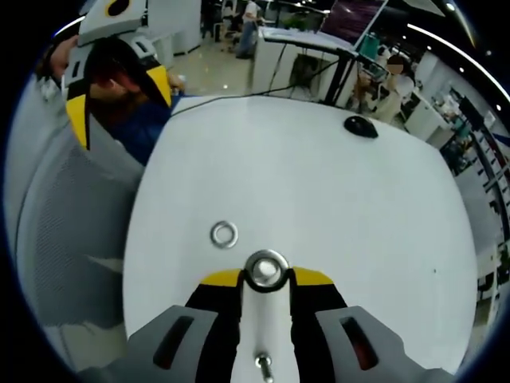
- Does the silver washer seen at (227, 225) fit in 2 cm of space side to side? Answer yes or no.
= no
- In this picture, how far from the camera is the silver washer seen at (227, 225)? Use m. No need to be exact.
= 0.22
